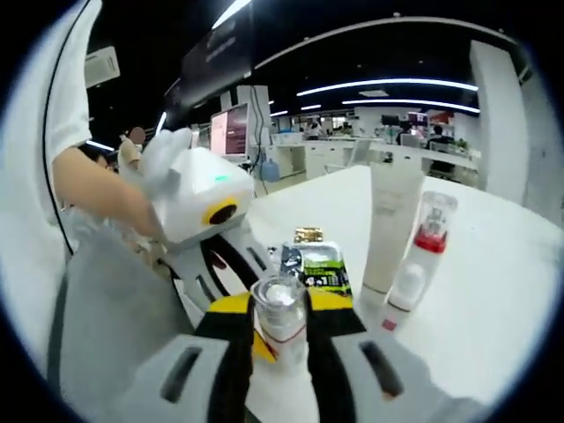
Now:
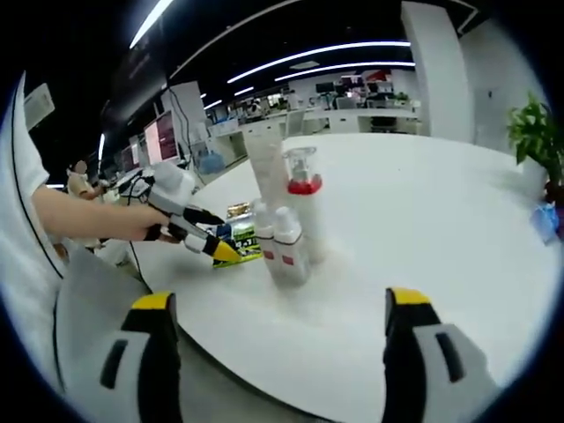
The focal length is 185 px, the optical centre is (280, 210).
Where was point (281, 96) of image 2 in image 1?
[346, 120]
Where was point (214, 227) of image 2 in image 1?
[279, 248]
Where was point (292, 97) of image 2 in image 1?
[356, 123]
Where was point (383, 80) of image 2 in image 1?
[446, 123]
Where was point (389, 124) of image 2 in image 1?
[446, 170]
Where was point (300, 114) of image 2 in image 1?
[367, 143]
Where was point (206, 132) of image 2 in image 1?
[268, 139]
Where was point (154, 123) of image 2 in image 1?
[224, 114]
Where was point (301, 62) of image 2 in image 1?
[371, 89]
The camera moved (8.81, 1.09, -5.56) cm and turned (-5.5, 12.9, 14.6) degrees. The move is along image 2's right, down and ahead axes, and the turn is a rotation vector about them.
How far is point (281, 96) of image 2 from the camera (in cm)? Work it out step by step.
Same point in image 1: (346, 120)
Lens distortion: too large to triangulate
Depth by eye ≈ 473.6 cm
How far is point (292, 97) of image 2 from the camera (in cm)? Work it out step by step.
Same point in image 1: (356, 123)
Lens distortion: too large to triangulate
Depth by eye ≈ 473.8 cm
